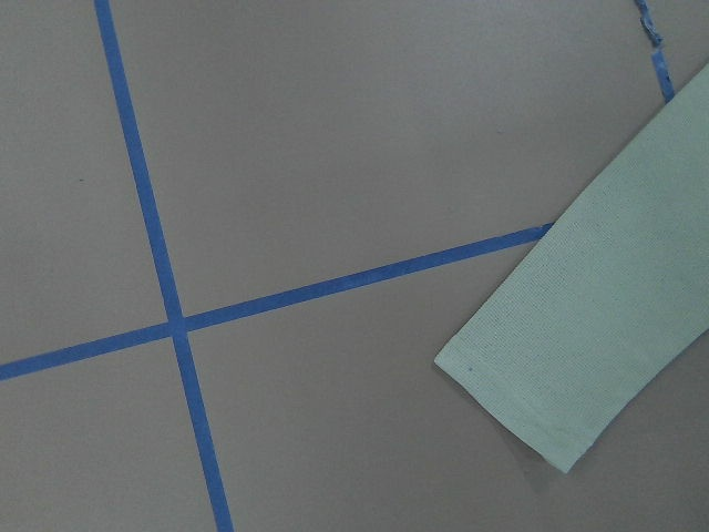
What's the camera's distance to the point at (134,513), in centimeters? Roughly 33.7 centimeters.
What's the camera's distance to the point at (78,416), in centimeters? Roughly 33.9 centimeters.
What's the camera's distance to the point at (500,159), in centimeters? Roughly 38.5 centimeters.
